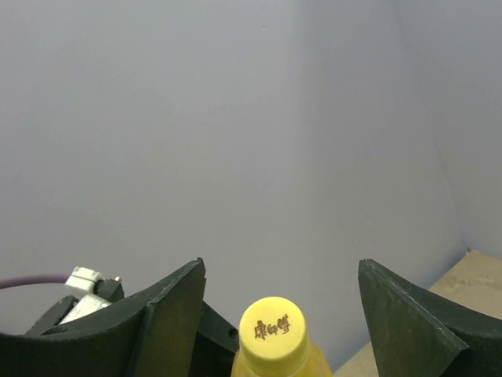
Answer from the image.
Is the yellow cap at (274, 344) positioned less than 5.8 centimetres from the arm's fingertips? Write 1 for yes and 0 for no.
1

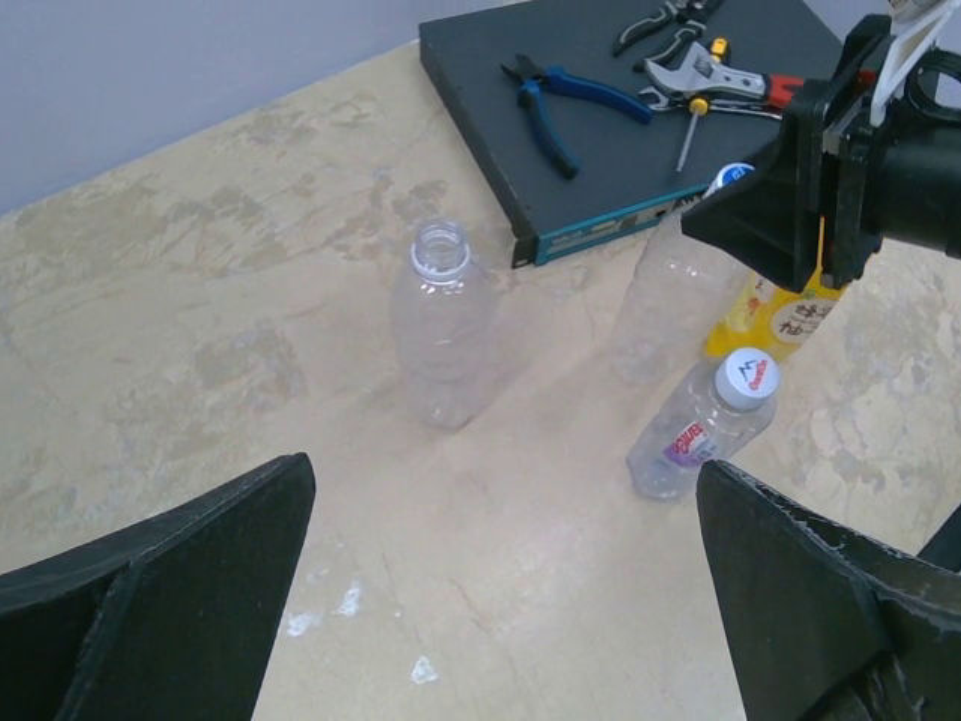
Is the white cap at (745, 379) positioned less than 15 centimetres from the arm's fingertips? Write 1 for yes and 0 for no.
0

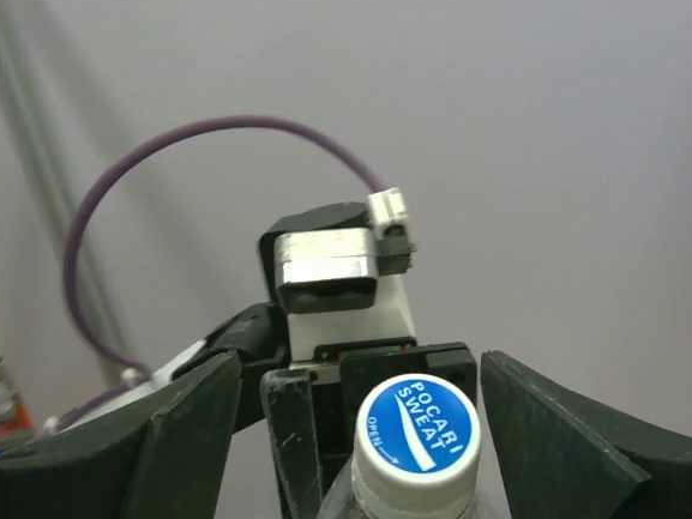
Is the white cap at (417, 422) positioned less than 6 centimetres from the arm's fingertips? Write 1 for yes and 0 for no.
1

